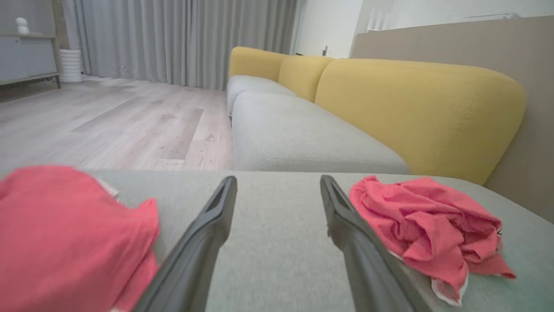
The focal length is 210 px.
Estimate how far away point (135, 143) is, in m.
1.238
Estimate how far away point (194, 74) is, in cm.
319.9
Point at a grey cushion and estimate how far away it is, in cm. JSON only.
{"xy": [291, 137], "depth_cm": 68.3}
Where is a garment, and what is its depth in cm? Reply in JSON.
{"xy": [437, 230], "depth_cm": 22.3}
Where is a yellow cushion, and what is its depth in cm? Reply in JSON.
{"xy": [439, 109], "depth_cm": 68.4}
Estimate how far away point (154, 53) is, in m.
2.967
